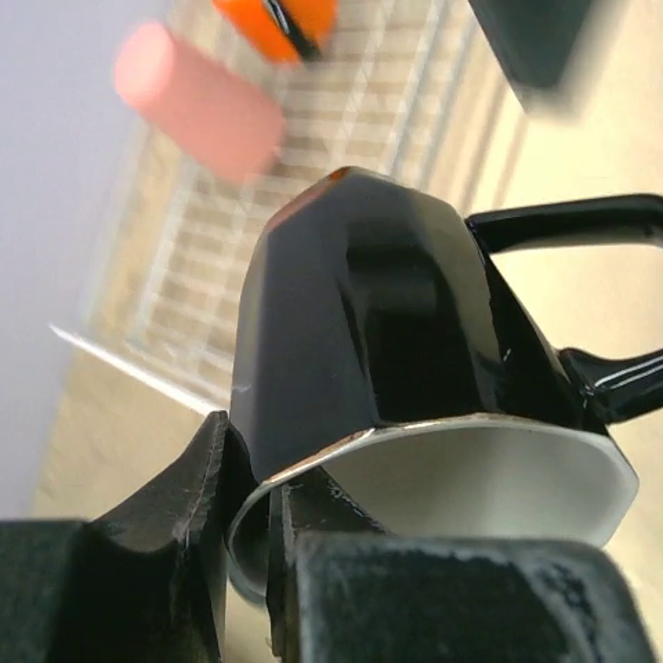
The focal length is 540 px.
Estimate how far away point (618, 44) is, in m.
0.377
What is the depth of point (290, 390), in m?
0.111
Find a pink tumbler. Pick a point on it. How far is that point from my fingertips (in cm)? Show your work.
Where the fingertips would meet: at (256, 426), depth ~ 14.8 cm
Pink tumbler: at (221, 120), depth ~ 43.0 cm
Forward = object depth - fingertip depth = 43.0 - 14.8 = 28.2 cm
Right of the fingertips ~ -4.3 cm
Down from the fingertips ~ -19.8 cm
Distance = sqrt(forward**2 + right**2 + down**2) = sqrt(28.2**2 + (-4.3)**2 + (-19.8)**2) = 34.7 cm
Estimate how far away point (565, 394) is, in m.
0.106
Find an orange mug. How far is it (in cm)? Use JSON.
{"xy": [289, 31], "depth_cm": 44.2}
